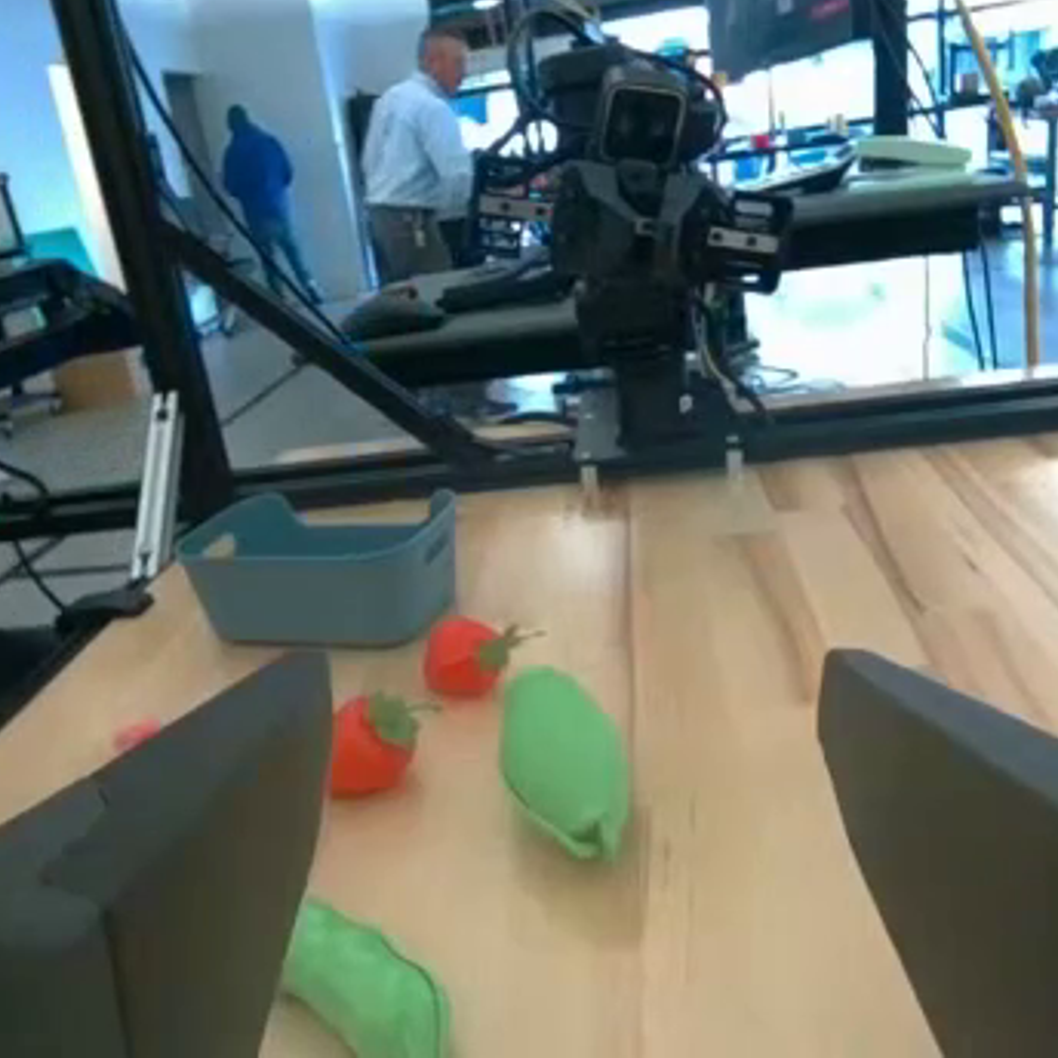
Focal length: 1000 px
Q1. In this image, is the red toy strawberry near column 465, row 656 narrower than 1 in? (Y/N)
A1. N

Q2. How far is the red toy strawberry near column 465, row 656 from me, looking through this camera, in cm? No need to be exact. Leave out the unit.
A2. 49

